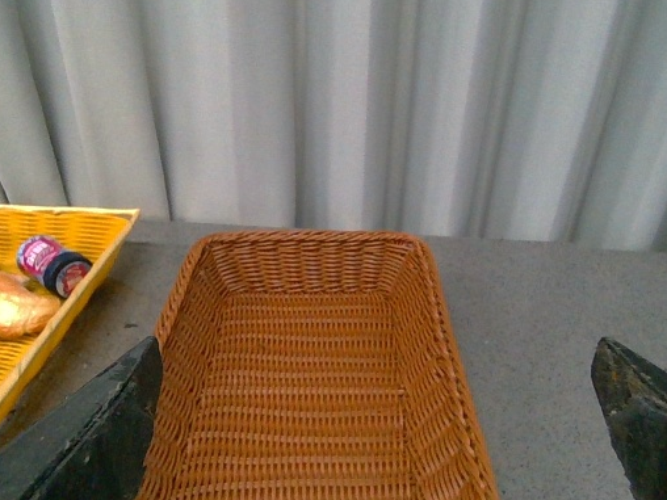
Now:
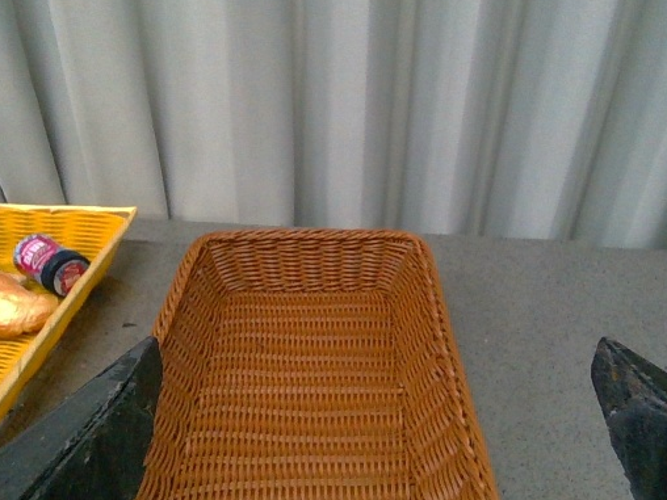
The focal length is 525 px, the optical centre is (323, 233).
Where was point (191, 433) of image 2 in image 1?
[192, 434]
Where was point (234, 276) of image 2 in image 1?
[235, 277]
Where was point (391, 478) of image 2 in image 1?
[392, 478]
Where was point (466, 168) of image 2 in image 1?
[467, 170]
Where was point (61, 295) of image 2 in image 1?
[63, 297]
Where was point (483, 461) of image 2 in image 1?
[484, 461]
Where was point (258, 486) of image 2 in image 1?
[259, 486]
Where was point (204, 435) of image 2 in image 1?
[205, 435]
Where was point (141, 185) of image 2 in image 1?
[143, 187]
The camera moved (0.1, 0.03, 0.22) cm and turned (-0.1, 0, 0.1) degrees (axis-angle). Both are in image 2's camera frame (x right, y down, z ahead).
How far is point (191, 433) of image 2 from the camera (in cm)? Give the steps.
Same point in image 1: (192, 434)
Lens distortion: small
Without the rotation = (192, 434) rotated by (0.1, 0, -0.1) degrees = (192, 433)
Disparity in x = 192 − 191 = 1 px, too small to triangulate
Depth by eye ≈ 39.9 cm
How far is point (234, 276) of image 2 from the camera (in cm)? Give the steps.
Same point in image 1: (235, 277)
Lens distortion: small
Without the rotation = (235, 277) rotated by (0.1, 0, -0.1) degrees = (235, 276)
Disparity in x = 235 − 234 = 1 px, too small to triangulate
Depth by eye ≈ 55.6 cm
